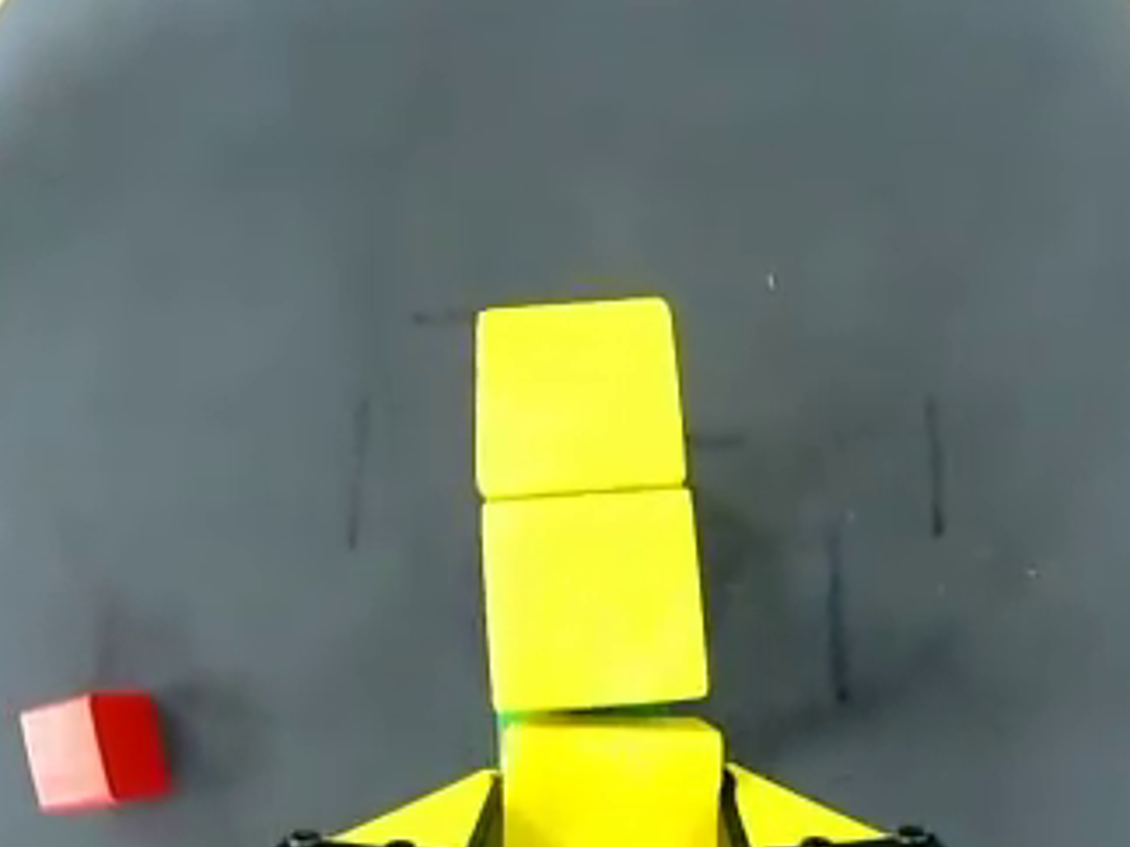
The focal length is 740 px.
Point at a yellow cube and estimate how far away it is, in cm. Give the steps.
Location: (578, 411)
Opposite edges: (475, 404), (678, 391)
Apparent size = √((678 − 475)² + (404 − 391)²) = 203 px
Physical size ≈ 3.0 cm
Distance = focal length × physical size / apparent size = 740 × 3.0 / 203 = 10.9 cm
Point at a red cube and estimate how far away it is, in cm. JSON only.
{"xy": [96, 743], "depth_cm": 14.6}
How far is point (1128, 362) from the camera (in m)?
0.207
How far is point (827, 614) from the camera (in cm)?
18.9
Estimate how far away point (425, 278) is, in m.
0.206
